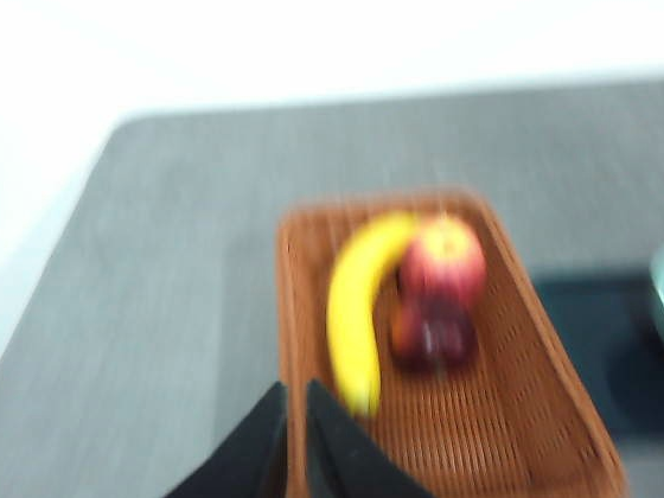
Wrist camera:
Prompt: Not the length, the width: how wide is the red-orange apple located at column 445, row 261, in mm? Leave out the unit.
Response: 62

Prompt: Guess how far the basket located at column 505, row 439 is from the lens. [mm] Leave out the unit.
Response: 379

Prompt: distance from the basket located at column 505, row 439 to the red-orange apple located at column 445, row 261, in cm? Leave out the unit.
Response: 13.5

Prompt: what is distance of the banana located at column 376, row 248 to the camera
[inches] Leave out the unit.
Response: 18.2

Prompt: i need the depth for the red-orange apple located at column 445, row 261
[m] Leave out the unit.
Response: 0.418

